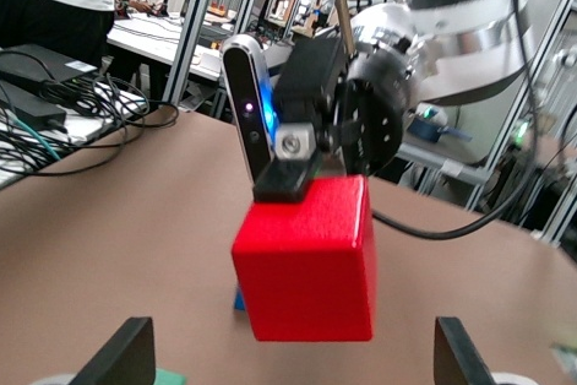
### how far is the red block in front of gripper along the direction its pointing
about 10.7 cm

